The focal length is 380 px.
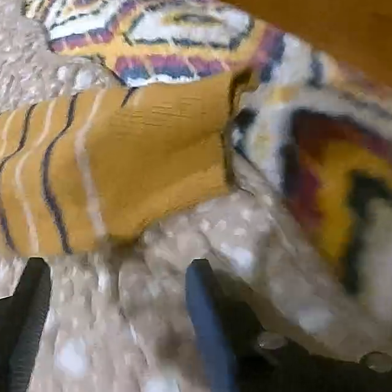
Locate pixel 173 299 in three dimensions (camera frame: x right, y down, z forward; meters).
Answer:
(-0.008, 0.039, 0.139)

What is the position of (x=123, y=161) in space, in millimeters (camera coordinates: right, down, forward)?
(-31, -15, 160)

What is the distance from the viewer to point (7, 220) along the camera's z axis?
0.182 metres

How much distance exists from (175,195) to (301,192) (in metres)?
0.053

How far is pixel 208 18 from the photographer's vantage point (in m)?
0.215

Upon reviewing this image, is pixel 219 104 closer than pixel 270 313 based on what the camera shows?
No

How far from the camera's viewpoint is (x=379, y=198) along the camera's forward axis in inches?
4.45

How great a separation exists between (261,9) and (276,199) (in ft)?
3.299

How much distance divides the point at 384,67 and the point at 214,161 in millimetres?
744

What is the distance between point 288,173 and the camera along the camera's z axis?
135 mm

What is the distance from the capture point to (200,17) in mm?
219

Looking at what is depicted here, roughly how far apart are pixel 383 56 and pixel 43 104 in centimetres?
76.6

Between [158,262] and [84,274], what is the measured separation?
1.62 inches

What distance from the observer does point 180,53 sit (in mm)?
201

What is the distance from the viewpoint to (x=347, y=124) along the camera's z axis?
12.9 cm

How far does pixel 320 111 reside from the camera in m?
0.138

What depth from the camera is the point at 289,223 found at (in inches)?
5.04

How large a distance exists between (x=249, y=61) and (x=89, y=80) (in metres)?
0.104

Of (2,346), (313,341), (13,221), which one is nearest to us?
(2,346)

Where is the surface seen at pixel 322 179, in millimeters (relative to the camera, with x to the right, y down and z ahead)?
(44, -5, 126)

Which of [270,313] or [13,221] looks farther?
[13,221]

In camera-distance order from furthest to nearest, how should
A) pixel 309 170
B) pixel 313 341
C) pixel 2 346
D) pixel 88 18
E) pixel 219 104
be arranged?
1. pixel 88 18
2. pixel 219 104
3. pixel 309 170
4. pixel 313 341
5. pixel 2 346

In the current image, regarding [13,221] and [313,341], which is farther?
[13,221]
